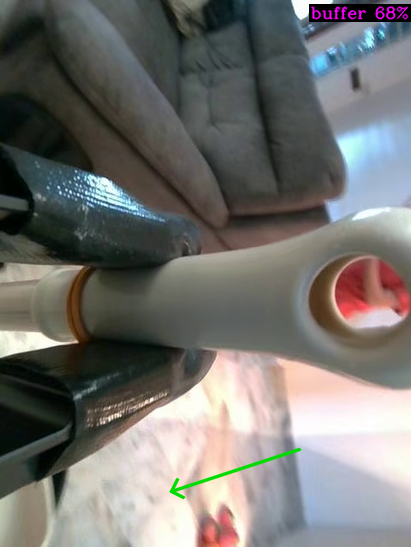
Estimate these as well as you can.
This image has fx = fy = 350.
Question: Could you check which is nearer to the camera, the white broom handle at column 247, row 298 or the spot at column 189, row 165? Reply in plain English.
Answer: The white broom handle at column 247, row 298, it seems.

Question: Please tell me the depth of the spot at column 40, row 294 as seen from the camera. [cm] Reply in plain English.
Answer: It's 10.1 cm away.

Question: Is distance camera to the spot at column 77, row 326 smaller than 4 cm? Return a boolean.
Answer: false

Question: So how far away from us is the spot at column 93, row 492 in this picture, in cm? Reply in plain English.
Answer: Around 102.3 cm.

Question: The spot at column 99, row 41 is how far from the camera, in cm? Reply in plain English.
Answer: About 74.7 cm.

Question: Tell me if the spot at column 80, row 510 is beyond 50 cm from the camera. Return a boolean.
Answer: true

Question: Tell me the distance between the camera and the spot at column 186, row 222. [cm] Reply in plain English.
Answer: About 9.3 cm.

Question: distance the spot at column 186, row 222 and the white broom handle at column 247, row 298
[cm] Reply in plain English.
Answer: ~3.7 cm

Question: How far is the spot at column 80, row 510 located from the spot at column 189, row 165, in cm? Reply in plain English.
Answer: The distance is about 99.5 cm.

